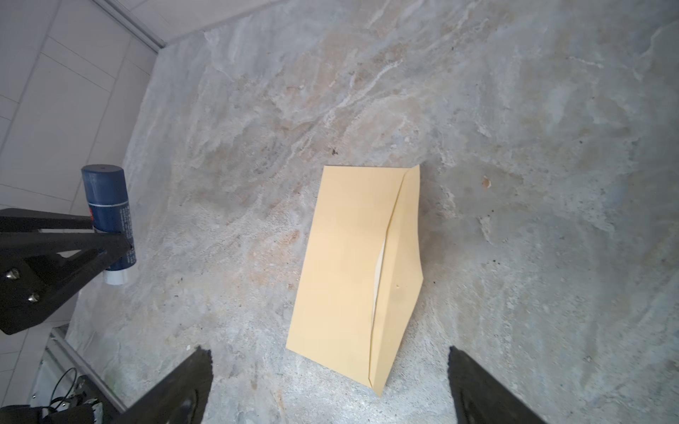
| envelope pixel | (344, 275) |
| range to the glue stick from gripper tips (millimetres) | 209 |
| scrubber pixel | not in the image |
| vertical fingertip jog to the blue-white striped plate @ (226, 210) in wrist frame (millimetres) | not in view |
